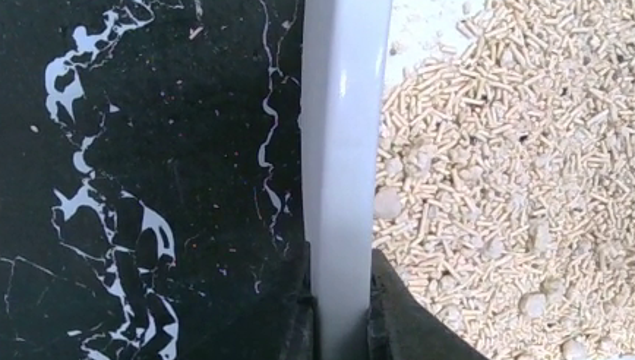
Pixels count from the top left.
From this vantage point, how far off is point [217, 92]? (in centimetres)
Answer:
27.6 cm
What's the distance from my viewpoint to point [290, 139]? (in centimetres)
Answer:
28.1 cm
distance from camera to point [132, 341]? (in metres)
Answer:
0.304 m
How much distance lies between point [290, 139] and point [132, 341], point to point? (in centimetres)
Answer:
12.3 cm
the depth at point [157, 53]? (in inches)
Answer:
10.7 in
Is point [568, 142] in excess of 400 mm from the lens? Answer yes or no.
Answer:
No
